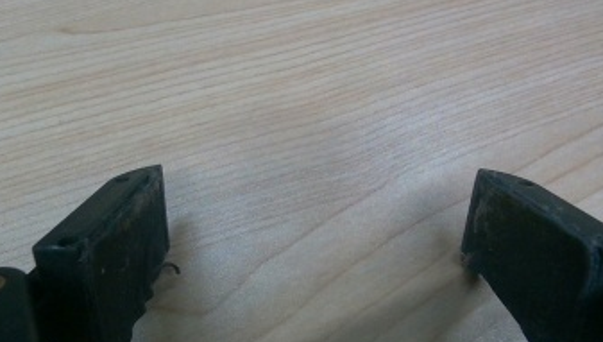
- When you look at this photo, can you tell me which of the two, the spot at pixel (317,29) or the spot at pixel (185,142), is positioned farther away from the camera that took it?
= spot at pixel (317,29)
- What's the length of the vector from the spot at pixel (432,126) to the spot at pixel (317,29) in centimeters?
= 5.5
- What's the z-distance of the spot at pixel (432,126) from the camera in centimeters?
= 12.8
- How far from the spot at pixel (145,140) is the spot at pixel (65,303) in centimeters?
= 7.0
- The spot at pixel (93,49) is less than 6.4 cm from camera, true? Return a boolean.
= false
- the camera and the spot at pixel (145,140) less than 5 cm apart? Return a boolean.
= false
- the depth at the spot at pixel (65,303) in centimeters?
= 5.8
